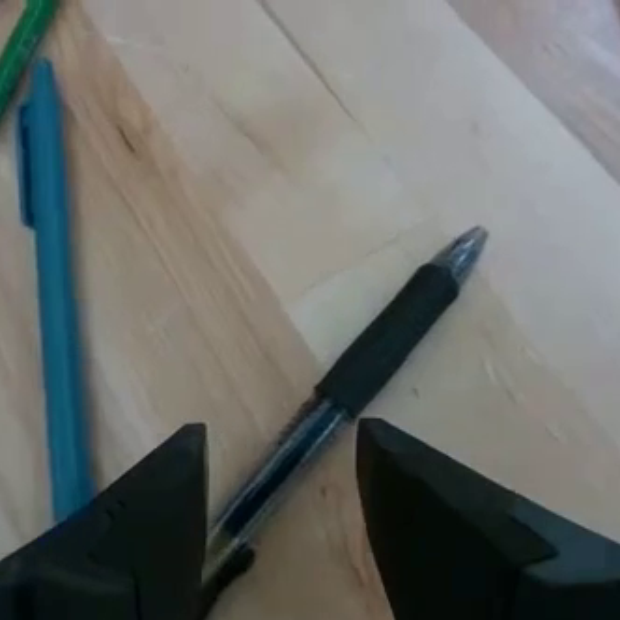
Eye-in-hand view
**To approach the teal-blue pen near (40,124) from the side facing the black pen near (368,365), do I come in from the right or left, in the camera view?**
right

**To stop the teal-blue pen near (40,124) from being pushed sideways into the black pen near (368,365), which side of the teal-blue pen near (40,124) should a stopper go on, right or left, as the camera sees it?**
right

**Sweeping your gaze down the frame from its upper edge, which would you notice first, the black pen near (368,365) or the teal-blue pen near (40,124)?**
the teal-blue pen

**If objects in the photo were listed from top to bottom, which of the black pen near (368,365) or the teal-blue pen near (40,124) would come later?**
the black pen

